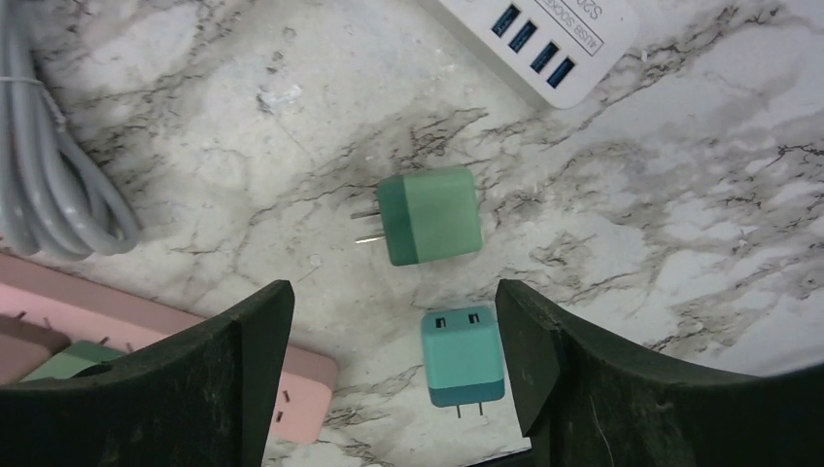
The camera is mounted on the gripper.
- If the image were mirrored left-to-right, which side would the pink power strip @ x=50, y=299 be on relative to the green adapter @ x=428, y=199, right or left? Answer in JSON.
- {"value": "right"}
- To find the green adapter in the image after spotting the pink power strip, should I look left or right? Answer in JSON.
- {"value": "right"}
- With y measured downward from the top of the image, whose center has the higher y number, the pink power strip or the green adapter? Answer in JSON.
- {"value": "the pink power strip"}
